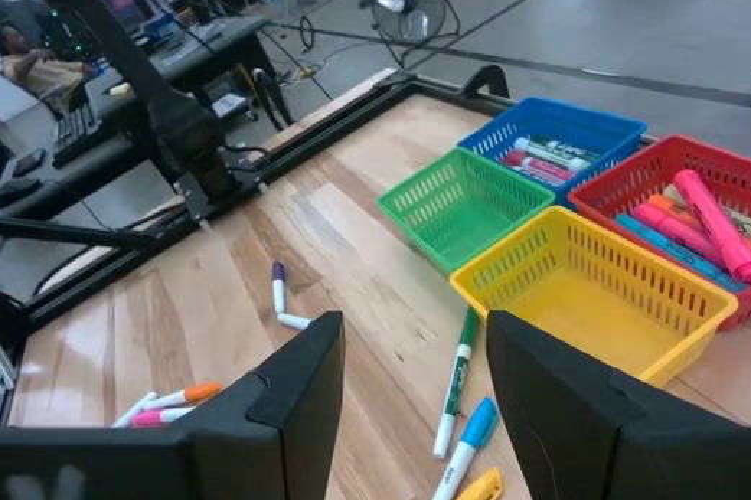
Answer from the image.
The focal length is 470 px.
To center the green marker at (466, 342) on the tool axis, the gripper moves 6.7 centimeters to the right and 15.0 centimeters down.
From the end effector fingertips to the blue marker at (636, 228) it is 34.5 centimeters.
The green marker at (466, 342) appears at a camera distance of 37.7 centimeters.
